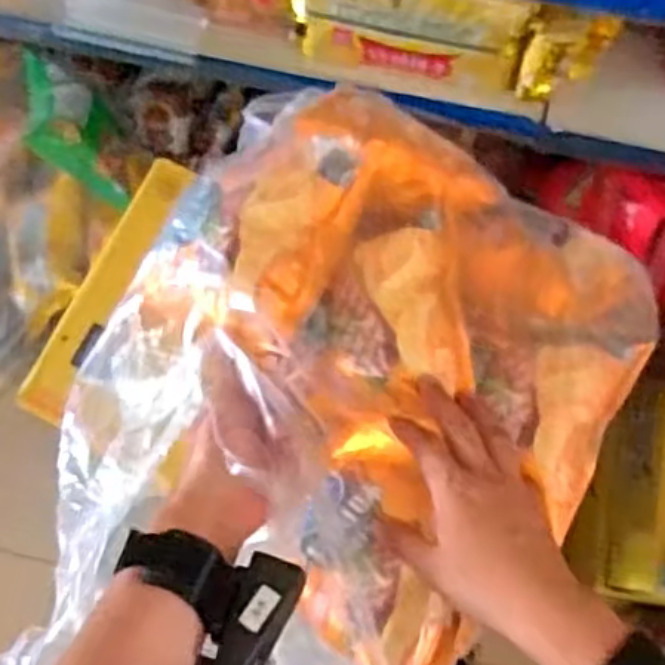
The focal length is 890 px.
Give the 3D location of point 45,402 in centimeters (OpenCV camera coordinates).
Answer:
(-23.5, 5.7, 73.0)

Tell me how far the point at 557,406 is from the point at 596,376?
0.133 feet

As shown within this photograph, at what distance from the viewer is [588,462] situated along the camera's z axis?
0.599 metres

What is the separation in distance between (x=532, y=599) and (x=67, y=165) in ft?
2.657

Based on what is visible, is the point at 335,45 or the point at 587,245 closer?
the point at 587,245

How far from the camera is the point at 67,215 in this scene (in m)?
1.189

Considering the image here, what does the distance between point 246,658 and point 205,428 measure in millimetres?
135

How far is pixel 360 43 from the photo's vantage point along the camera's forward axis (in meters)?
1.039

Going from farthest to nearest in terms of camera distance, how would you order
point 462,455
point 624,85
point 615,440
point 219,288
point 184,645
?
point 615,440
point 624,85
point 219,288
point 462,455
point 184,645

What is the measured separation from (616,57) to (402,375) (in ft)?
2.029

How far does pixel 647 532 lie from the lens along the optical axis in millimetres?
1073

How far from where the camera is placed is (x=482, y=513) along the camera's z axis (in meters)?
0.503

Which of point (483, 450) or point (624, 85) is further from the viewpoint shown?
point (624, 85)

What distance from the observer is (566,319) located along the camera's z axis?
630 millimetres

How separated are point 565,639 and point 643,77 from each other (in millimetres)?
773

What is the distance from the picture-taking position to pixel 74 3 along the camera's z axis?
1.115m

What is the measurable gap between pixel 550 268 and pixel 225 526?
0.292 metres

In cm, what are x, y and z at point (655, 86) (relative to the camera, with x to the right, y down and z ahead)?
(37.2, -28.3, 103.4)

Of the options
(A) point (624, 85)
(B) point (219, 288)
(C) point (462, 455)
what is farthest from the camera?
(A) point (624, 85)

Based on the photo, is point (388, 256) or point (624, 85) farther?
point (624, 85)

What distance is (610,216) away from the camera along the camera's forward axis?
3.889 feet

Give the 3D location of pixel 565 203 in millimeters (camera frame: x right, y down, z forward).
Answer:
(329, -182, 1265)

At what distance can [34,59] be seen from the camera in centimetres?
112.3
